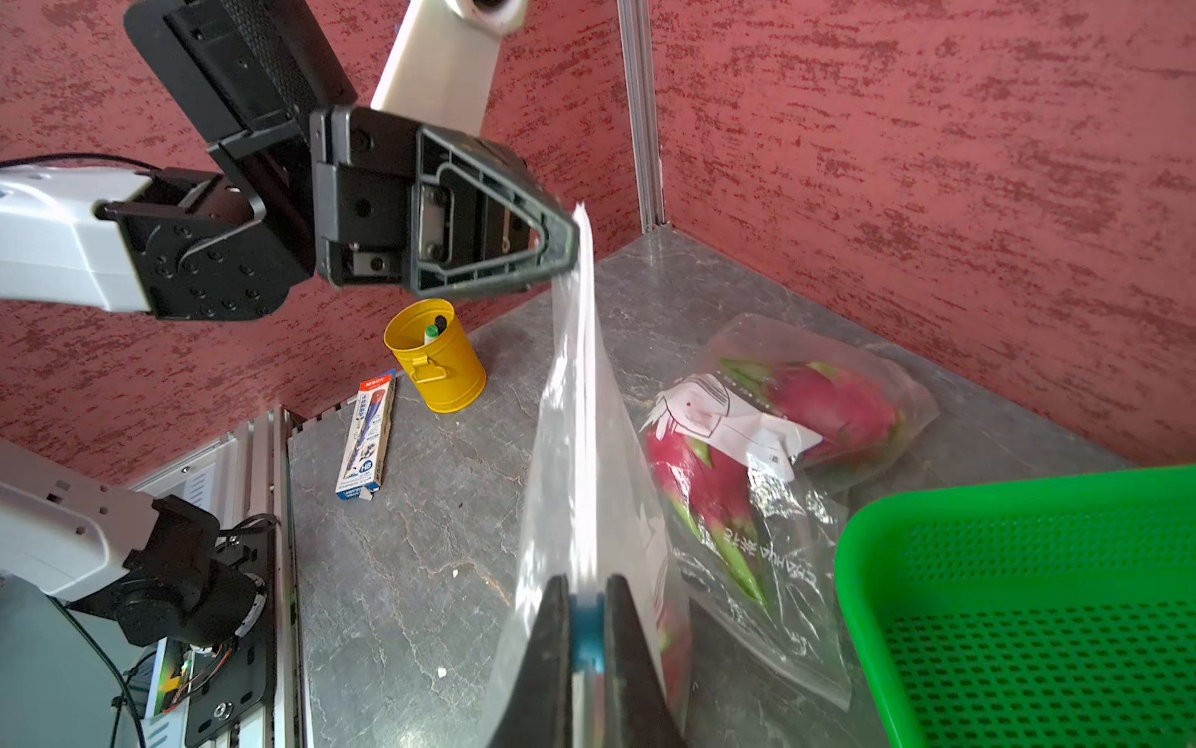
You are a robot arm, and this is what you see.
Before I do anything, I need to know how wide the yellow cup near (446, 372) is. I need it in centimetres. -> approx. 8.4 centimetres
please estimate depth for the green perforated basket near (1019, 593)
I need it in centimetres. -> approx. 31.7 centimetres
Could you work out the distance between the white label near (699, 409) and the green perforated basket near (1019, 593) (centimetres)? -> approx. 26.6 centimetres
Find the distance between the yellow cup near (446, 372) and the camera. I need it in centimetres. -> approx. 53.5 centimetres
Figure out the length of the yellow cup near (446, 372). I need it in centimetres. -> approx. 14.8 centimetres
